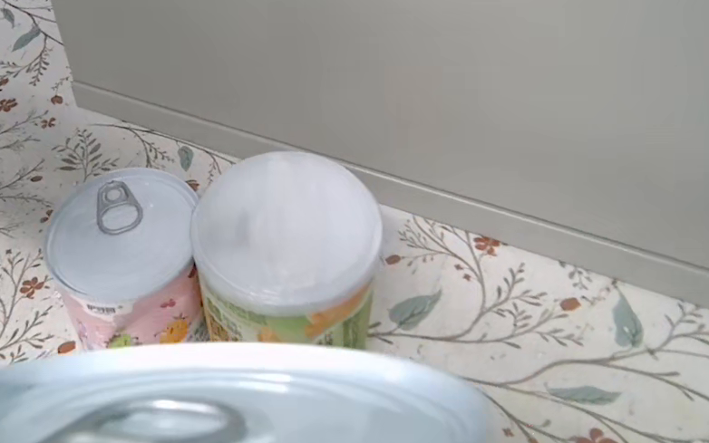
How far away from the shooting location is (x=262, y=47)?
12.80 inches

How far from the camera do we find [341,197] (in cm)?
24.8

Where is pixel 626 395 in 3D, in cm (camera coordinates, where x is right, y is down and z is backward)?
(11.2, 7.0, -30.5)

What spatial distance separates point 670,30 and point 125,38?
276mm

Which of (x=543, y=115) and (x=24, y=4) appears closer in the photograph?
(x=543, y=115)

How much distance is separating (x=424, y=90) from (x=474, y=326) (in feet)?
0.362

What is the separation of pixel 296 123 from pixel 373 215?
127mm

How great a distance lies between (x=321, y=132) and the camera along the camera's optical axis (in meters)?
0.352

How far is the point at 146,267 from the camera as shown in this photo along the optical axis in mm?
251

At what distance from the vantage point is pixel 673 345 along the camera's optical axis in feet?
1.065

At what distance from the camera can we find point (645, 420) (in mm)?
299

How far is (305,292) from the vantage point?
0.717 ft

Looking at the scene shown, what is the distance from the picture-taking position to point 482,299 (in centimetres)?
33.3

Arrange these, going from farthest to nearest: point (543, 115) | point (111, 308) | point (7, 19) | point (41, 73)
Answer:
point (7, 19) → point (41, 73) → point (543, 115) → point (111, 308)

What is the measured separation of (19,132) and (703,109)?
387mm

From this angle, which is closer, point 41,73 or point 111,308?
point 111,308

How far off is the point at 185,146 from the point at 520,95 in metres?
0.209

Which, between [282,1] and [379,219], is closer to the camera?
[379,219]

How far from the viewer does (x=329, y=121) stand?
0.344 meters

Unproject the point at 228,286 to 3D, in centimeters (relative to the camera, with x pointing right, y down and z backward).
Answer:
(-4.7, 2.2, -22.0)

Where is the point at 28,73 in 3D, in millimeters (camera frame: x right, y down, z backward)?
(-259, -110, -438)

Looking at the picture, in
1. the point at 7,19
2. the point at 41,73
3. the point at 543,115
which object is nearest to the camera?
the point at 543,115

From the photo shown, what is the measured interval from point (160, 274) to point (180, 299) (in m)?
0.017
